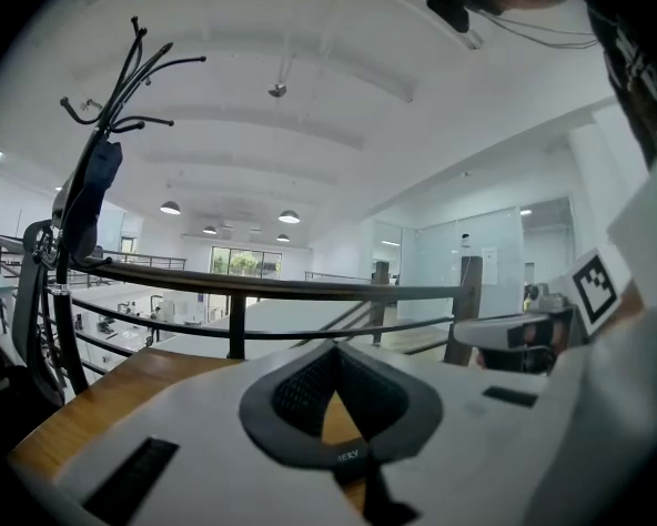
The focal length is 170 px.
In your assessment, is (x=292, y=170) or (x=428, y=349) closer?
(x=428, y=349)

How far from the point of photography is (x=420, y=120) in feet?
5.43

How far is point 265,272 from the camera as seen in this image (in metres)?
5.65

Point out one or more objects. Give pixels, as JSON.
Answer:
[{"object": "coat rack", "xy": [84, 198]}]

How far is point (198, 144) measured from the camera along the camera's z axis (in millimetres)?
2790

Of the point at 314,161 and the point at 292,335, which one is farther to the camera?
the point at 314,161

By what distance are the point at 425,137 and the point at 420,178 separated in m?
0.56

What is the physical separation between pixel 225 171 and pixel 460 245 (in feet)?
19.75

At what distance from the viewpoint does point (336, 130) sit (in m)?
2.77

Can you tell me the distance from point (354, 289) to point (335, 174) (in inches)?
163.58

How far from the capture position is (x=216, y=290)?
58.2 centimetres

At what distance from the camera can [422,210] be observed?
366.0cm

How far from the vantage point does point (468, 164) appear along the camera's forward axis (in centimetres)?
121.6

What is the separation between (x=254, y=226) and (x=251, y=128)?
361.5cm

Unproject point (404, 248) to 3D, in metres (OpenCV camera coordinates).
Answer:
(1.894, -0.370, 3.961)

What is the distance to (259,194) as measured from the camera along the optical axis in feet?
15.61

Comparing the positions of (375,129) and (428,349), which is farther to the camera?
(375,129)

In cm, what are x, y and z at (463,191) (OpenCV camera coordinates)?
(267.2, -140.9, 263.8)
